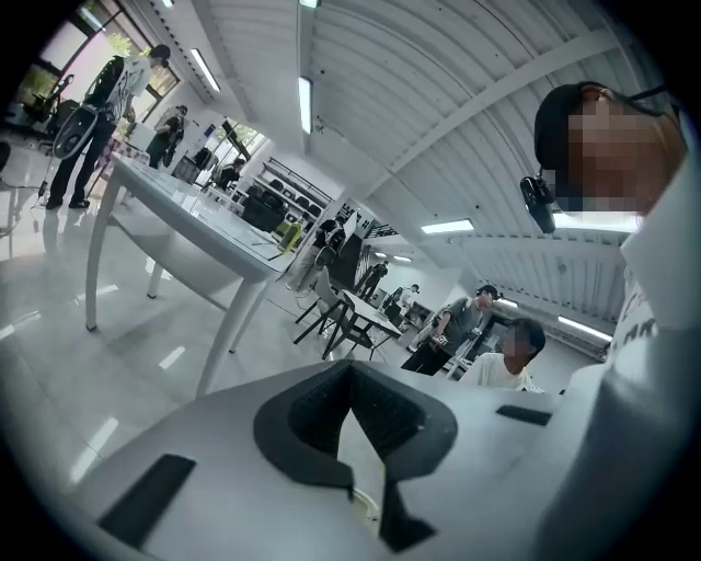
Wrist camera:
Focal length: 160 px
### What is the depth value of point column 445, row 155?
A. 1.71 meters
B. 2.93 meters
A.

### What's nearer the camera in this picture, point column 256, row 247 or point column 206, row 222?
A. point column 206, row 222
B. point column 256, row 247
A.

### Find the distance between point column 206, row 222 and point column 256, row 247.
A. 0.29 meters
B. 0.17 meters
B.

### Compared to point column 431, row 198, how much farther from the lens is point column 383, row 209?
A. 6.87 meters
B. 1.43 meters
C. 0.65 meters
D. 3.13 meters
B.

